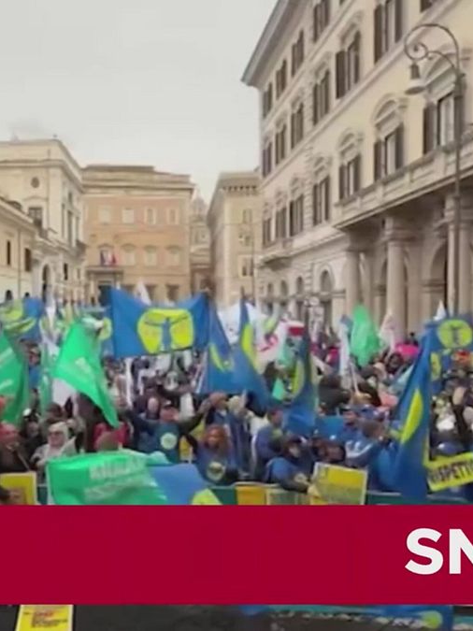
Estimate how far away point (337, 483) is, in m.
5.32
